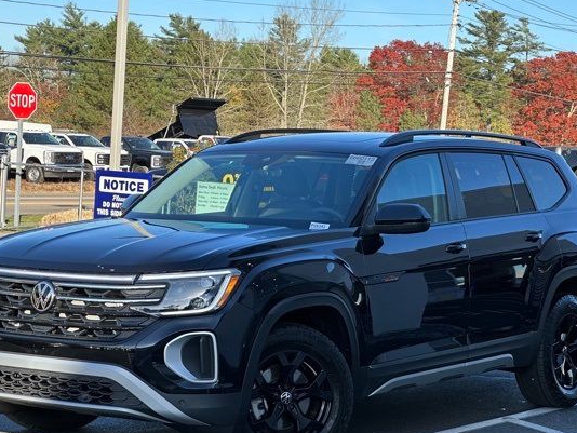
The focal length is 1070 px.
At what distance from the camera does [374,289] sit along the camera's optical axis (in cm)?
569

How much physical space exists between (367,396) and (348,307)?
0.58 m

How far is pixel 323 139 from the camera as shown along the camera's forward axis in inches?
262

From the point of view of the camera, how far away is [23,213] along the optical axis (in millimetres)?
23957

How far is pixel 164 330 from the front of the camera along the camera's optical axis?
484 cm

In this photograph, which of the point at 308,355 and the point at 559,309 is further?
the point at 559,309

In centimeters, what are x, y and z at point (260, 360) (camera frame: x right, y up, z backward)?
(-13, -70, -517)

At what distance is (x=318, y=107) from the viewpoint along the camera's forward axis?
2696 inches

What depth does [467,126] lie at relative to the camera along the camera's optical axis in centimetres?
5757

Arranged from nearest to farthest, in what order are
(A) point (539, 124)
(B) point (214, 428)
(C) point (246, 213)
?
(B) point (214, 428) → (C) point (246, 213) → (A) point (539, 124)

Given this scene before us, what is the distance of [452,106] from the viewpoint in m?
68.1

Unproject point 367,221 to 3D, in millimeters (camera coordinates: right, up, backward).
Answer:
(437, -30, -5872)

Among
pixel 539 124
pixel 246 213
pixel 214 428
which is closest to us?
pixel 214 428

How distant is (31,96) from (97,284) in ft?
52.7

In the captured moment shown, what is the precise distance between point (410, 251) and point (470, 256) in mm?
588

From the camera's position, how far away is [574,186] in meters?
7.76

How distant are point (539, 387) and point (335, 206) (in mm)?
2141

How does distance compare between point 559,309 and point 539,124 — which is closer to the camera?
point 559,309

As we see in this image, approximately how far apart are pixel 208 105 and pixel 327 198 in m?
42.9

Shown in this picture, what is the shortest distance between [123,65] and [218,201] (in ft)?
41.3

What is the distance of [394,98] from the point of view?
70370 millimetres

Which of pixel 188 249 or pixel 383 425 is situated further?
pixel 383 425

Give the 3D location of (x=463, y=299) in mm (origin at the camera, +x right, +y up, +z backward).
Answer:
(1029, -491, -6300)
